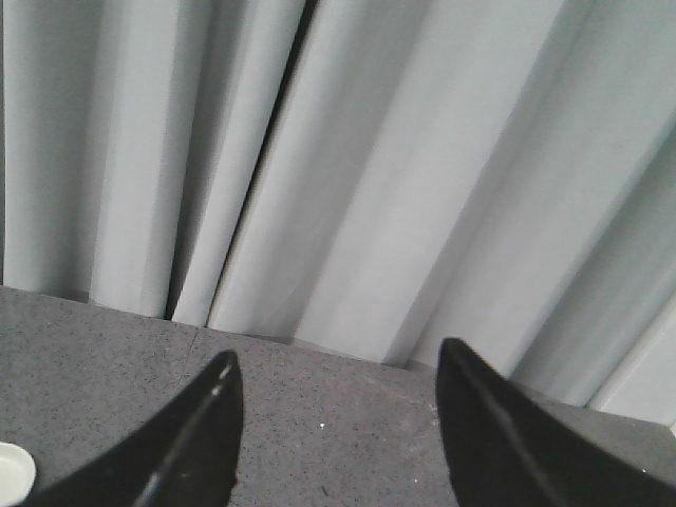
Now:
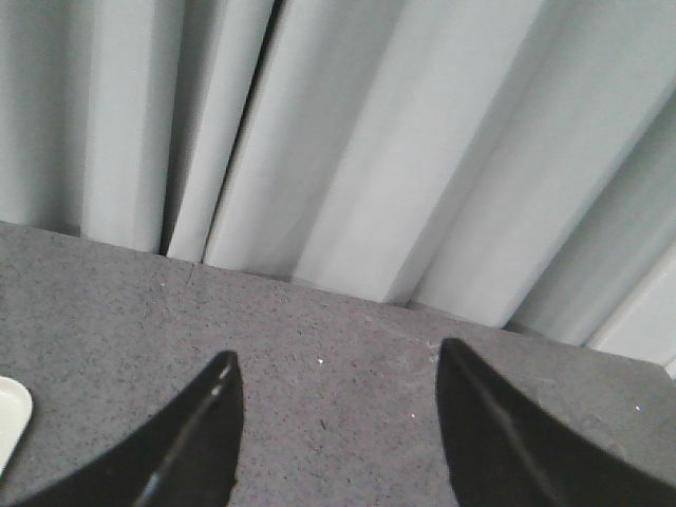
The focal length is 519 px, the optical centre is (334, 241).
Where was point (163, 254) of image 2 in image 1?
[168, 319]
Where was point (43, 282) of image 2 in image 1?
[51, 348]
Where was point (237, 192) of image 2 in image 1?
[240, 257]
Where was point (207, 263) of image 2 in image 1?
[211, 327]
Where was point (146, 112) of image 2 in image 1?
[156, 184]
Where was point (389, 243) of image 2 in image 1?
[388, 305]
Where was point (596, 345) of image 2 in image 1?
[599, 406]
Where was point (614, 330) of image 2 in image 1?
[616, 389]
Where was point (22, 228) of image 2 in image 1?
[33, 295]
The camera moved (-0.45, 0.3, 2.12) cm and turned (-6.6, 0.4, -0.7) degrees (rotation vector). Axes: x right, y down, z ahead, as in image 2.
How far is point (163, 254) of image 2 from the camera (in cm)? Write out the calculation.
In image 1: (168, 319)
Lens distortion: small
Corrected for the turn = (168, 319) rotated by (6.6, -0.4, 0.7) degrees = (165, 257)
Parallax in y = 257 - 254 = 3 px, too small to triangulate
Depth by eye: about 64.1 cm
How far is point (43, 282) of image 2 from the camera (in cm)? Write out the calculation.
In image 1: (51, 348)
Lens distortion: small
Corrected for the turn = (51, 348) rotated by (6.6, -0.4, 0.7) degrees = (50, 284)
Parallax in x = 50 - 43 = 7 px, too small to triangulate
Depth by eye: about 54.7 cm
